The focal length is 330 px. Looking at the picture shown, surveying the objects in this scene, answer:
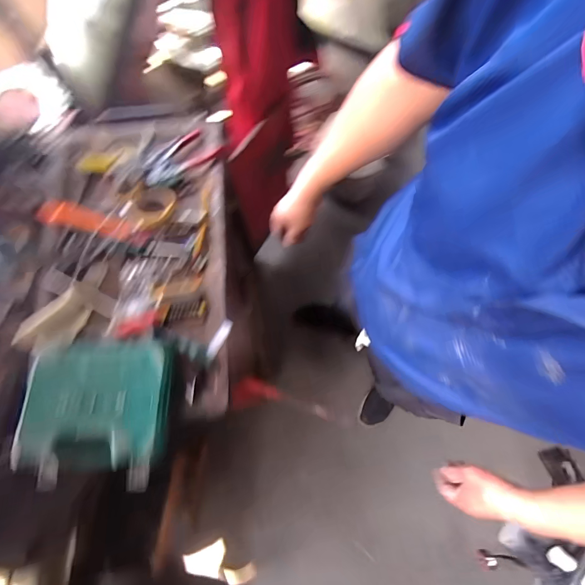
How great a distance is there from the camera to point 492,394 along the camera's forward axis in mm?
253

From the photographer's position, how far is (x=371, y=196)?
5.144 feet

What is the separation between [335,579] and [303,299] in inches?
45.65

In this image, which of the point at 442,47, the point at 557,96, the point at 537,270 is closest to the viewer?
the point at 557,96

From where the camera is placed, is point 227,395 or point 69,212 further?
point 69,212

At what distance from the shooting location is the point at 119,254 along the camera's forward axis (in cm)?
70.4

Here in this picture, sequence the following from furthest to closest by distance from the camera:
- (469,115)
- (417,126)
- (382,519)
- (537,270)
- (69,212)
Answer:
(382,519) > (69,212) > (417,126) > (469,115) > (537,270)

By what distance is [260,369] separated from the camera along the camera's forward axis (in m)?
1.614

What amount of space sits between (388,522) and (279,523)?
0.442 meters

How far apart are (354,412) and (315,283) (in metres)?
0.658

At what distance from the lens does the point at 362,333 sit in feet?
2.033

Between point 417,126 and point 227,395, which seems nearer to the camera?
point 417,126

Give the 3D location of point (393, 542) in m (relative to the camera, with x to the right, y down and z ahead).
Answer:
(0.395, 0.981, 1.218)

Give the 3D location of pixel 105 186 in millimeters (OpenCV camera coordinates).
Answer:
(-418, -233, 740)

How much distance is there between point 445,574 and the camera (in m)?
1.217

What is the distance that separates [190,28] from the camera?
1.768m

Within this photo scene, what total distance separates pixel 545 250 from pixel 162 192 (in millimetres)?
730

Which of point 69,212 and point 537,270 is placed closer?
point 537,270

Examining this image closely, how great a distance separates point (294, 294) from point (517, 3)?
4.553 feet

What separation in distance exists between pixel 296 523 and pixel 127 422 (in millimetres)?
1099

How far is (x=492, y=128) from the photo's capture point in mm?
189

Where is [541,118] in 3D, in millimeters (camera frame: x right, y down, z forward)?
(121, -83, 164)

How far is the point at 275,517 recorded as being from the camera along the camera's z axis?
4.311ft
